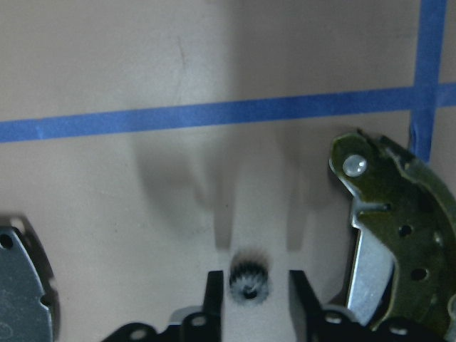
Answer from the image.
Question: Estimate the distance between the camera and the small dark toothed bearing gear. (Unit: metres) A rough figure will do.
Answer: 0.17 m.

